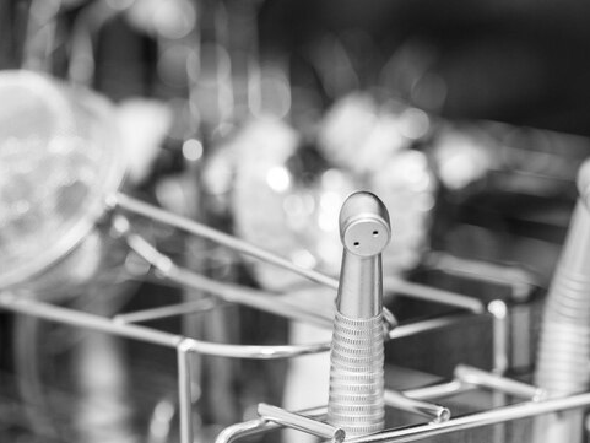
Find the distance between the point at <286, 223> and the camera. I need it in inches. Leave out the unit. 21.5
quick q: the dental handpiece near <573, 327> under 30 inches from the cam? Yes
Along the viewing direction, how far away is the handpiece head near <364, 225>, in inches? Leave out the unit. 14.6
